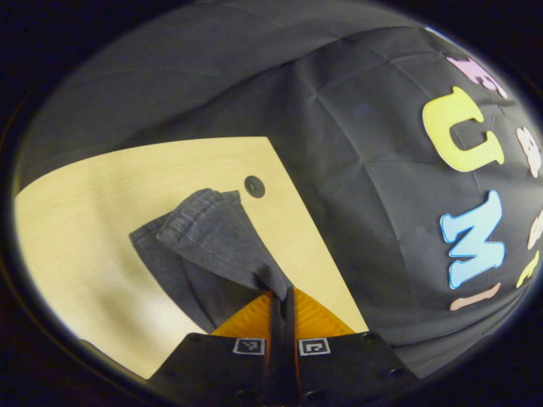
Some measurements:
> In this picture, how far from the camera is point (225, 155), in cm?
41.4 centimeters.
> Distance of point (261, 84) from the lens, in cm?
71.7 centimeters.
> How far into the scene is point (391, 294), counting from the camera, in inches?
20.9 inches.
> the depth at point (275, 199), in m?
0.465 meters.
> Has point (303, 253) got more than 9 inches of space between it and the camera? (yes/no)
Yes.
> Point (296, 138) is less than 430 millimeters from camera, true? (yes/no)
No.
